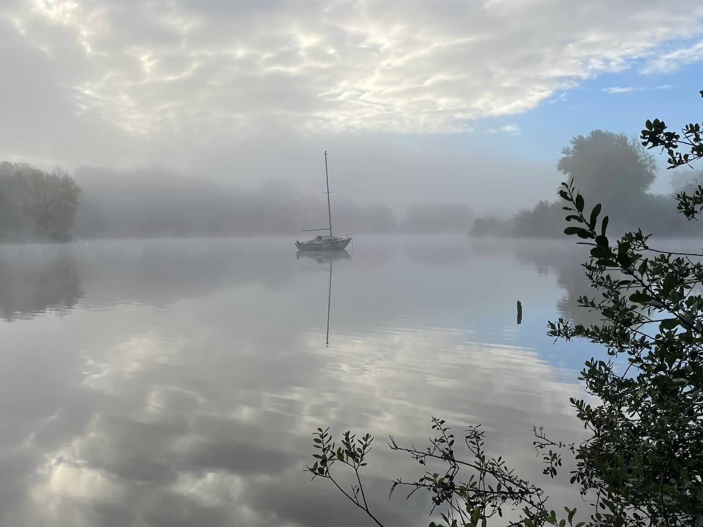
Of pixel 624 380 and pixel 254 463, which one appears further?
pixel 254 463

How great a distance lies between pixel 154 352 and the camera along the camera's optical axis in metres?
10.9

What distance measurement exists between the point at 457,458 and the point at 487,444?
1.92 feet

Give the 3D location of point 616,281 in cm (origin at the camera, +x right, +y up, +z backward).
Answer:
(149, -10, -324)

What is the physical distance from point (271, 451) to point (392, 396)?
8.36ft

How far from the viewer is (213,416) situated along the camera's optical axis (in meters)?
7.23

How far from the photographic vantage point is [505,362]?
34.4ft

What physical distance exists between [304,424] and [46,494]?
3.03 metres

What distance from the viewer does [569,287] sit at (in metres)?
23.9

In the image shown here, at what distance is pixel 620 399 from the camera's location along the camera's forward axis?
3.16 metres

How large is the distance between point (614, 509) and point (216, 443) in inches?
191

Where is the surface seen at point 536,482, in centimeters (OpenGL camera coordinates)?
(174, -207, -536)

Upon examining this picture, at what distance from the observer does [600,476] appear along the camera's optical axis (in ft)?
9.62

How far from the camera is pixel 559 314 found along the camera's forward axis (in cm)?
1626

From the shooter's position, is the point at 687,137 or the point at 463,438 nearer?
the point at 687,137

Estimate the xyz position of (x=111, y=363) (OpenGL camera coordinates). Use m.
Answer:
(-4.38, -1.84, -9.91)

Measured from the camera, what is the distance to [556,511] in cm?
481

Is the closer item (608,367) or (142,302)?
(608,367)

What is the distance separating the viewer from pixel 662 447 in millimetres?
2475

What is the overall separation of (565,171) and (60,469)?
83.4m

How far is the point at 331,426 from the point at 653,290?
5228 millimetres

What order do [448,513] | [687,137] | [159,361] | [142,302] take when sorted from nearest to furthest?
[687,137]
[448,513]
[159,361]
[142,302]

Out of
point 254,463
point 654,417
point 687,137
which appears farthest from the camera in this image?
point 254,463
